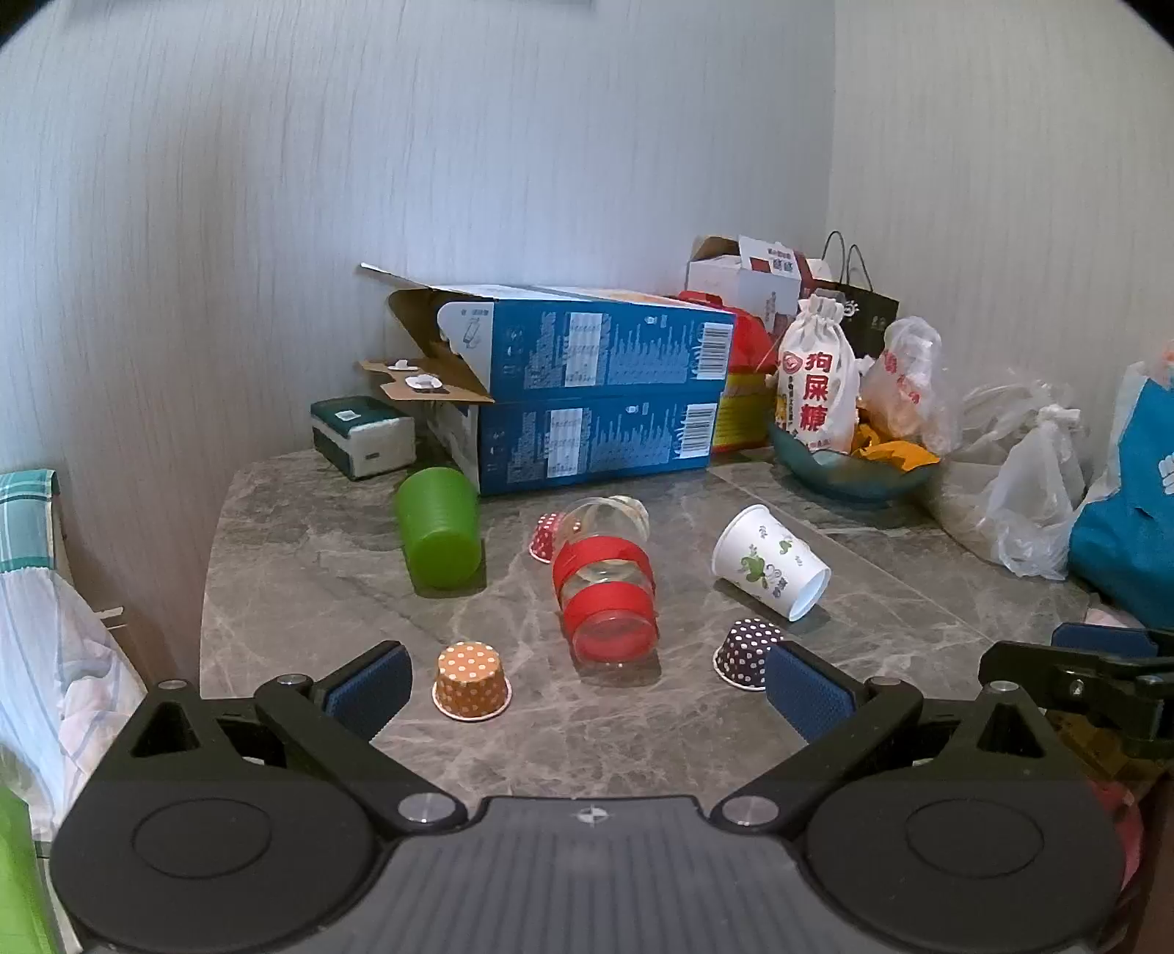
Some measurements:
To carry something from the white paper cup seen at (760, 555) over to the orange dotted cup seen at (470, 690), which direction in the camera image does the arm travel, left or right?
left
Looking through the back of a transparency of this image, is the white paper cup seen at (760, 555) on the right or left of the orange dotted cup seen at (470, 690)?
left
